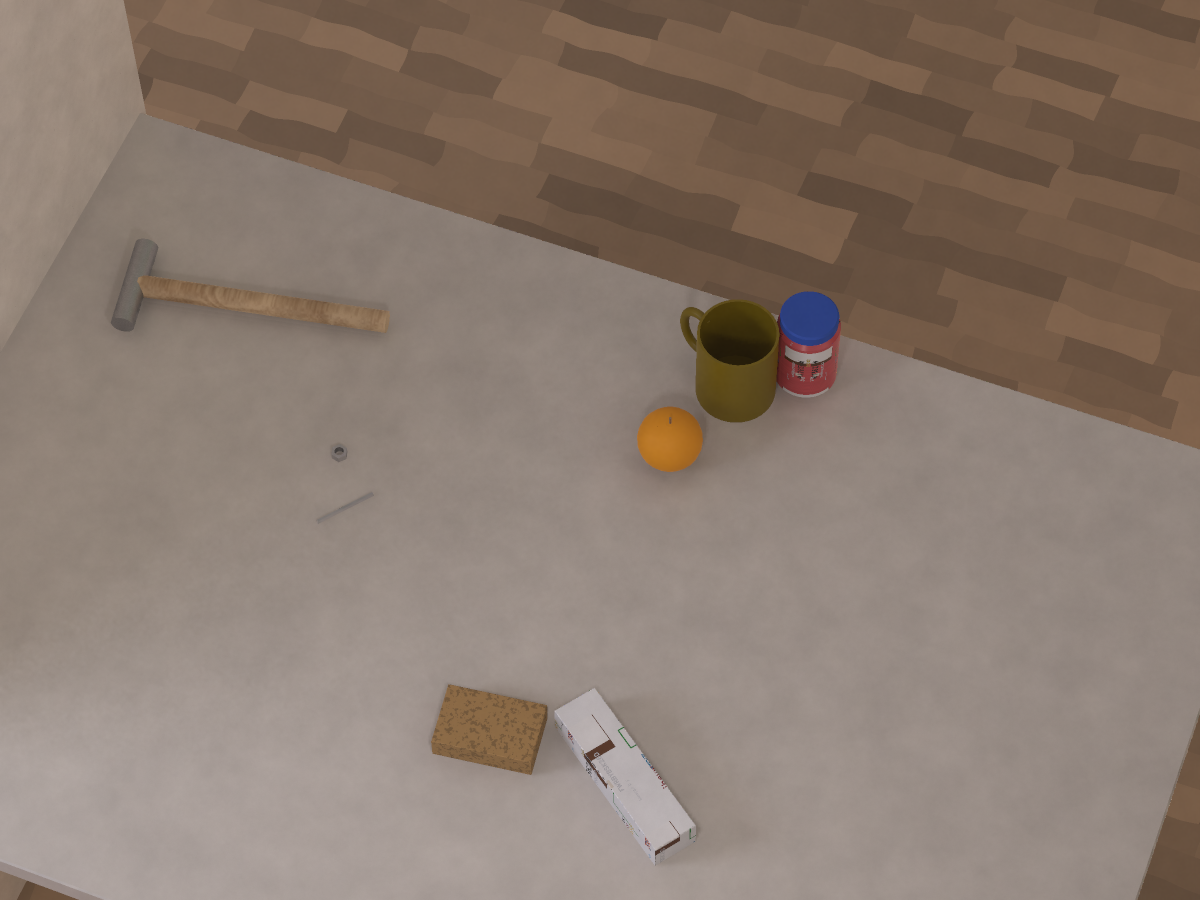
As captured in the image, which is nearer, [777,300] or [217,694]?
[217,694]

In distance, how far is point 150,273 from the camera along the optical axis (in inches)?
149.71

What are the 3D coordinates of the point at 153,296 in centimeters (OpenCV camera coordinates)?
(-50.1, -17.2, 378.4)

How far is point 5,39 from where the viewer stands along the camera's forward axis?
350.8cm

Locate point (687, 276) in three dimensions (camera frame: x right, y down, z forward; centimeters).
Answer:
(12.8, -25.3, 491.6)

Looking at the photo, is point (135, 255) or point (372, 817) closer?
point (372, 817)

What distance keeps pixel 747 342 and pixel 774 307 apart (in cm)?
117.2

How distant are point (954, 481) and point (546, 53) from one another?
65.87 inches

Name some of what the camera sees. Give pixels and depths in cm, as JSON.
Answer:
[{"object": "box", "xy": [625, 776], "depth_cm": 343.6}, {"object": "jar", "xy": [808, 344], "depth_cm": 363.1}]

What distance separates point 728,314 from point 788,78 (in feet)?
4.914

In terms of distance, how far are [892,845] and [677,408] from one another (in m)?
0.541

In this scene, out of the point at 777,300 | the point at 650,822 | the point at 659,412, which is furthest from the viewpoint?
the point at 777,300

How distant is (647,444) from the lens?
11.914 feet

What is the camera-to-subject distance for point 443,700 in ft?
11.464

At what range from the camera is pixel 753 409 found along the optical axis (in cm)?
369.0

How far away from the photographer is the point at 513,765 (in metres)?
3.470

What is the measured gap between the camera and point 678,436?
11.886 feet

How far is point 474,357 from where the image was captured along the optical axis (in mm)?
3754
